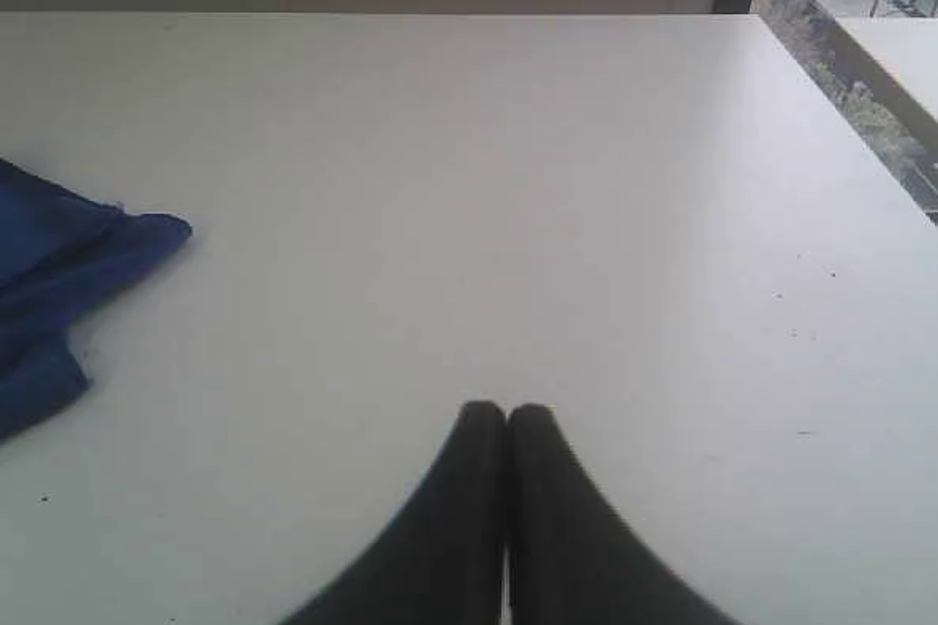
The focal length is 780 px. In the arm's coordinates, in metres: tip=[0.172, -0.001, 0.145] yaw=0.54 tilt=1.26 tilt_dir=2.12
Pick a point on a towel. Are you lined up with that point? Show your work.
Towel: pixel (65, 280)
Where the gripper would land if it went straight down: below the picture
Error right in the picture ≈ -0.202 m
Error up in the picture ≈ 0.205 m
Picture right, in the arm's axes = (cos(yaw), sin(yaw)) = (cos(0.54), sin(0.54)) = (0.858, 0.514)
Picture up, in the arm's axes = (-sin(yaw), cos(yaw)) = (-0.514, 0.858)
Move = error right · picture right + error up · picture up = -0.202 · (0.858, 0.514) + 0.205 · (-0.514, 0.858) = (-0.279, 0.072) m
New position = tip + move = (0.172, -0.001) + (-0.279, 0.072) = (-0.107, 0.071) m
Distance to move = √((-0.279)² + 0.072²) = 0.288 m
Lined up (within 0.02 m)? 0.288 ≥ 0.02, so no
